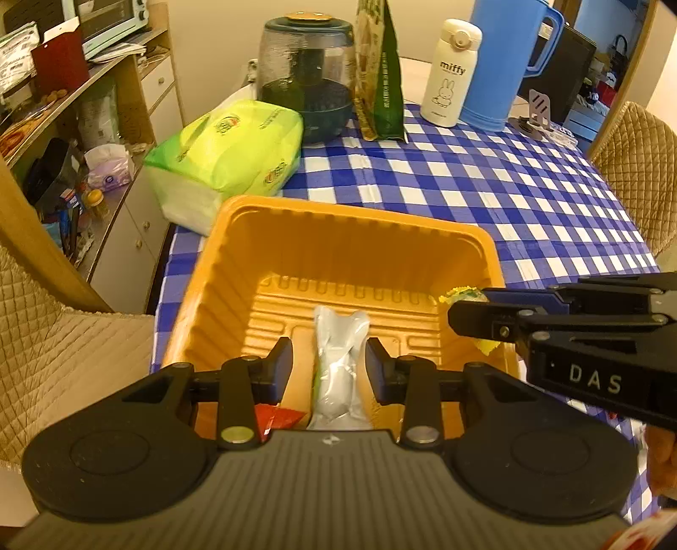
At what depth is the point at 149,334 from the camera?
54.5 centimetres

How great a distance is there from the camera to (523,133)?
51.7 centimetres

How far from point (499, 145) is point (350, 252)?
0.40m

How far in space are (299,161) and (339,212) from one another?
0.14 metres

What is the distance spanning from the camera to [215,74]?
1.00m

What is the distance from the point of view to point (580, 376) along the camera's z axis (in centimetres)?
7.4

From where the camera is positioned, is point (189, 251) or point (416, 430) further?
point (189, 251)

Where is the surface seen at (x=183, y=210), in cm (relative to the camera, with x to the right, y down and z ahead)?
(-13.8, -5.3, 27.0)

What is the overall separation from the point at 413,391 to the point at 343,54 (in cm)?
35.4

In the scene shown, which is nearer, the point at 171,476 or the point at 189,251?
the point at 171,476

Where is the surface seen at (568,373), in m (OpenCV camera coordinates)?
(0.079, 0.035, 0.079)

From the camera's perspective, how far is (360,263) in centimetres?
25.5

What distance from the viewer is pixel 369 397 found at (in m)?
0.21

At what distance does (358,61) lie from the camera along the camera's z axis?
38.6 cm

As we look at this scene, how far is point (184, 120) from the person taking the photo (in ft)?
3.71

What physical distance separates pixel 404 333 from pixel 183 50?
1247 millimetres

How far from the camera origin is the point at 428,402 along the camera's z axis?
0.07 metres

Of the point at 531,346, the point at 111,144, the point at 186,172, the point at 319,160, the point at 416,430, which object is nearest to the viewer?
the point at 416,430

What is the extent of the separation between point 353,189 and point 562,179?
40.6 centimetres

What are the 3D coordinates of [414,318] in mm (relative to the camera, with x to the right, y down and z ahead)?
(70, 42, 256)

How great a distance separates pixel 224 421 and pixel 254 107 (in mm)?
291

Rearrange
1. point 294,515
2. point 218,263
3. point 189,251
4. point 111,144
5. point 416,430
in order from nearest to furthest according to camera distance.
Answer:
point 294,515, point 416,430, point 218,263, point 189,251, point 111,144

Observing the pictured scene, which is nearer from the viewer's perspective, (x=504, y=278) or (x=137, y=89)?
(x=504, y=278)
